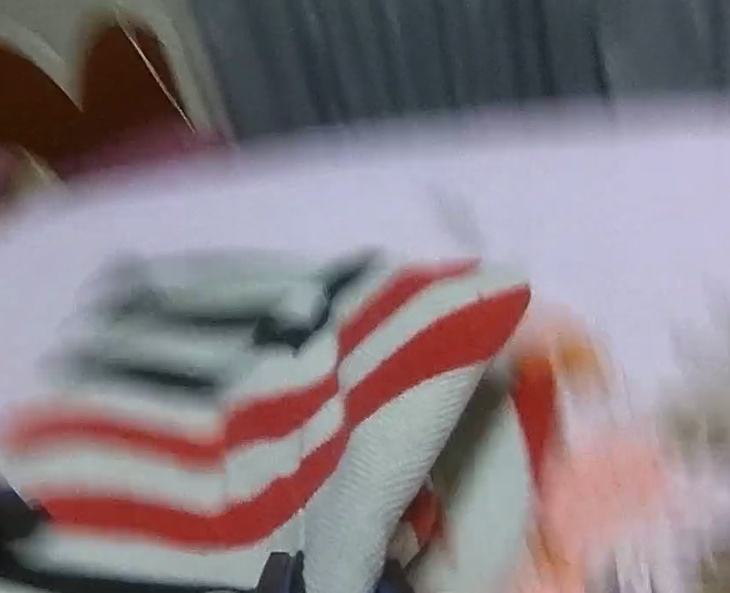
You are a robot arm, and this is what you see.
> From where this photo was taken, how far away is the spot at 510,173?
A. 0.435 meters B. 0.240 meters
A
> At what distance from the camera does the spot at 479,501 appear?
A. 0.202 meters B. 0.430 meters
A
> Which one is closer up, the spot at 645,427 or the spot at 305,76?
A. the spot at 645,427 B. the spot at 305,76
A
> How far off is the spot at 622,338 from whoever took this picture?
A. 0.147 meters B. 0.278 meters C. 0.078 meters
B
